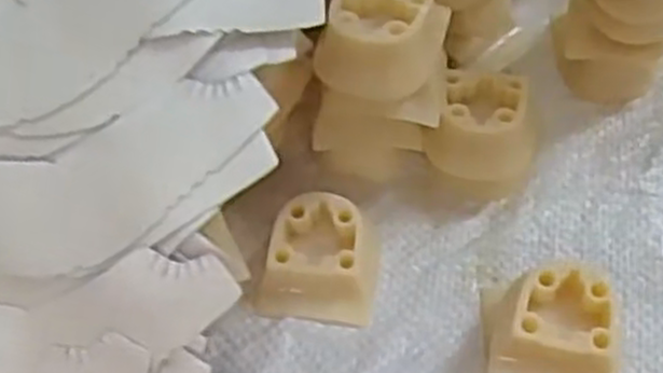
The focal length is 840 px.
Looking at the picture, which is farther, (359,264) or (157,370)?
(359,264)

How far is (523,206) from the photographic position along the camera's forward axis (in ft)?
0.971

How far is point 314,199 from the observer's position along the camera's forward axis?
11.30 inches

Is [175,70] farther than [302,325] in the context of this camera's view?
No

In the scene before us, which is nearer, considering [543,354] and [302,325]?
[543,354]

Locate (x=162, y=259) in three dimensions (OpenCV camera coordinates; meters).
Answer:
(-0.044, 0.019, 0.228)

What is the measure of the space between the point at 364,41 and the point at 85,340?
0.389 feet

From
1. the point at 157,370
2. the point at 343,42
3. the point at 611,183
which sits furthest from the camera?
the point at 611,183

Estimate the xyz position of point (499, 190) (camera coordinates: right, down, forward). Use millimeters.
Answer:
(61, 1, 300)

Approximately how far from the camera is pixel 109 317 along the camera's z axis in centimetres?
23.3

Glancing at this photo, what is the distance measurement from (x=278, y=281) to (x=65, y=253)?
0.072m

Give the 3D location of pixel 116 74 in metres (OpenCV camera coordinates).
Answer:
(-0.057, -0.030, 0.238)

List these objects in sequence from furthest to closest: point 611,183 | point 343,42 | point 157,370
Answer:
point 611,183 > point 343,42 > point 157,370

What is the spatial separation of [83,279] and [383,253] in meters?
0.102

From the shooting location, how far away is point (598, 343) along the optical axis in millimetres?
236

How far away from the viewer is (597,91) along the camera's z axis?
12.72 inches

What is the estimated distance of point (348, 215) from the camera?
28.4cm

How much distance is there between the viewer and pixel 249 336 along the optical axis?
280 mm

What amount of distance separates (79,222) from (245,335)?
0.072m

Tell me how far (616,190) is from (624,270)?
3.1cm

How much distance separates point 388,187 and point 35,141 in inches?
4.75

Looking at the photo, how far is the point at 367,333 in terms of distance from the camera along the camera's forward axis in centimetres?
27.6

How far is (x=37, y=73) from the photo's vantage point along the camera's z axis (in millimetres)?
240
